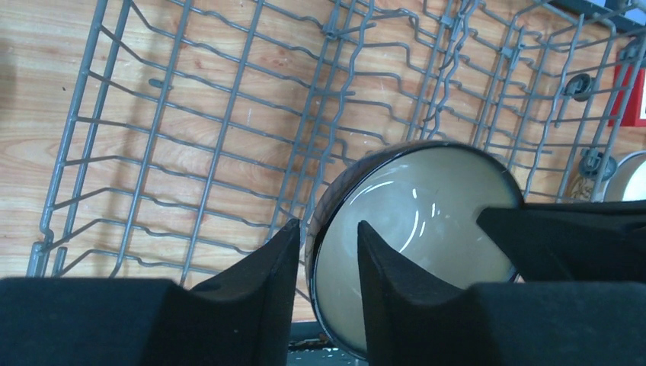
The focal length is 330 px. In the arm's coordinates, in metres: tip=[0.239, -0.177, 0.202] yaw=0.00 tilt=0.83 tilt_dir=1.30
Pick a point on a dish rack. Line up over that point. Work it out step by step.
Dish rack: at (241, 94)
Spot straight below the gripper: (326, 226)
Error right in the picture ≈ -0.035 m
Error up in the picture ≈ 0.088 m
Picture right, in the arm's axes = (cos(yaw), sin(yaw)) = (cos(0.00), sin(0.00)) = (1.000, 0.000)
Picture up, in the arm's axes = (-sin(yaw), cos(yaw)) = (0.000, 1.000)
Move = error right × picture right + error up × picture up = -0.035 × (1.000, 0.000) + 0.088 × (0.000, 1.000) = (-0.035, 0.088) m
Goal = tip + move = (0.239, -0.177) + (-0.035, 0.088) = (0.204, -0.089) m
Length of the move = √((-0.035)² + 0.088²) = 0.095 m
Already lined up (within 0.02 m)? 0.095 ≥ 0.02, so no
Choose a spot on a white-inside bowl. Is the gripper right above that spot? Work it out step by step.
White-inside bowl: at (420, 200)
Spot straight below the gripper: (326, 226)
Error right in the picture ≈ 0.070 m
Error up in the picture ≈ 0.007 m
Picture right, in the arm's axes = (cos(yaw), sin(yaw)) = (cos(0.00), sin(0.00)) = (1.000, 0.000)
Picture up, in the arm's axes = (-sin(yaw), cos(yaw)) = (0.000, 1.000)
Move = error right × picture right + error up × picture up = 0.070 × (1.000, 0.000) + 0.007 × (0.000, 1.000) = (0.070, 0.007) m
Goal = tip + move = (0.239, -0.177) + (0.070, 0.007) = (0.309, -0.170) m
Length of the move = √(0.070² + 0.007²) = 0.070 m
Lined up (within 0.02 m)? 0.070 ≥ 0.02, so no
